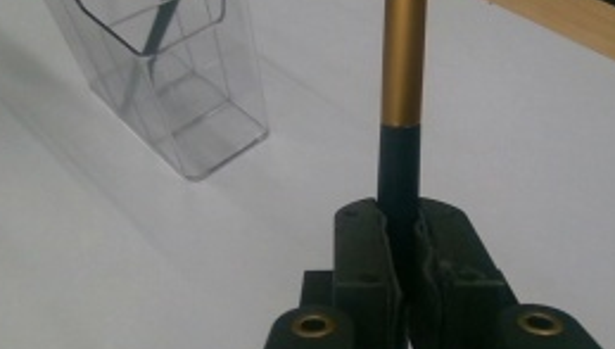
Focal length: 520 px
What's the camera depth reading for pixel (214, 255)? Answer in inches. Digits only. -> 10.6
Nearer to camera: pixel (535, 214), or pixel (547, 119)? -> pixel (535, 214)
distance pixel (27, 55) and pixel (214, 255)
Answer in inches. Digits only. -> 9.2
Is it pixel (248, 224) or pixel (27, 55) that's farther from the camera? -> pixel (27, 55)
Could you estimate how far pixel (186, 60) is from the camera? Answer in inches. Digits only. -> 10.1
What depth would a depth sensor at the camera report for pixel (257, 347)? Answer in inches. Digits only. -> 9.3
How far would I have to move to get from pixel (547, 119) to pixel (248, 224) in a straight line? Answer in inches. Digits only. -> 7.8
